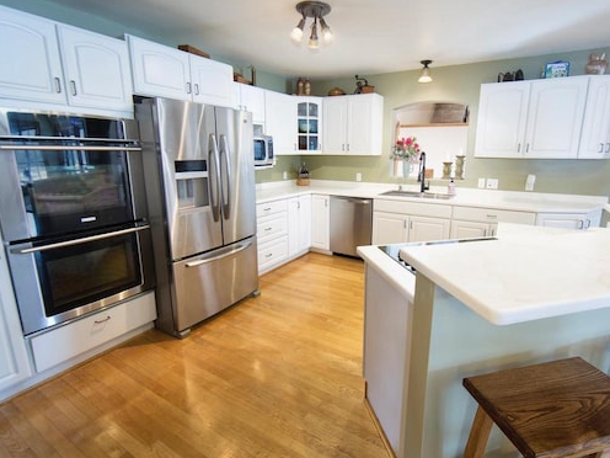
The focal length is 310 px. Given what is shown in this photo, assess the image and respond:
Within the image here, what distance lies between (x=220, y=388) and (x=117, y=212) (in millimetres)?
1366

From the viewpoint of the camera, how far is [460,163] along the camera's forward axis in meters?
3.59

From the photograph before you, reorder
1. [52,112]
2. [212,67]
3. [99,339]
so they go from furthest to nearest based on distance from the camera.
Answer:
[212,67] > [99,339] > [52,112]

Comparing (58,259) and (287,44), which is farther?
(287,44)

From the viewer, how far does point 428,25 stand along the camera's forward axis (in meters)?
2.37

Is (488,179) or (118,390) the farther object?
(488,179)

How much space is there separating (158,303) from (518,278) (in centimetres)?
258

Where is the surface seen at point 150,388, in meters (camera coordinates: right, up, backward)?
(-0.93, -0.98, -2.06)

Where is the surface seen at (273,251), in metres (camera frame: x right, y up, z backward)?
(-0.34, -0.27, -3.77)

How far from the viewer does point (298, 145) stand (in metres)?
4.27

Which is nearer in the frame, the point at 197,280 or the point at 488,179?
the point at 197,280

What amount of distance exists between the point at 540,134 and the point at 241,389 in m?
3.51

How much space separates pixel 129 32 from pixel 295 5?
1.59 m

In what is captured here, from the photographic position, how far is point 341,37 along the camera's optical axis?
8.96 feet

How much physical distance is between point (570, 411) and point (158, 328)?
107 inches

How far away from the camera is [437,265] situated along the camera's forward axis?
86 centimetres

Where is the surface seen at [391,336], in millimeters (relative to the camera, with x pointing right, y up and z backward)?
(396, -479, -1355)

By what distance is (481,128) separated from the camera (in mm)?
3209

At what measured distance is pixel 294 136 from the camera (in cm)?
419

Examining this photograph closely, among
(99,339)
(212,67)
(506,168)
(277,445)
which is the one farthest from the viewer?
(506,168)

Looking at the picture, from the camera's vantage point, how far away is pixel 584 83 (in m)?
2.56

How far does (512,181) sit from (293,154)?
9.35ft

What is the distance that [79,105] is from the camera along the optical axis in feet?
6.79
